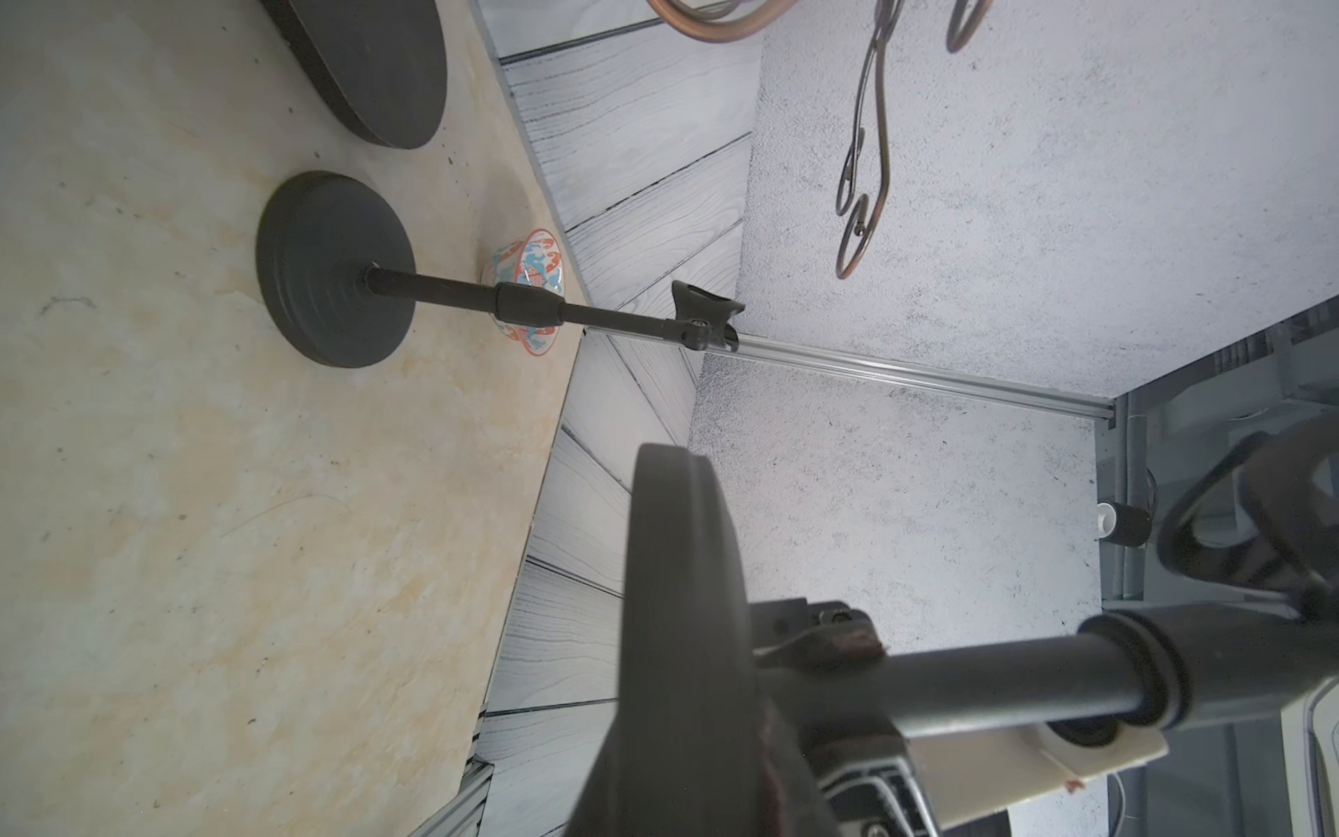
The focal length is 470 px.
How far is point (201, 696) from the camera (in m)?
0.272
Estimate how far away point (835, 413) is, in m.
0.860
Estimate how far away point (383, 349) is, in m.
0.346
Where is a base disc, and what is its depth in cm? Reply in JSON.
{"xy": [332, 231], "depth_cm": 28.8}
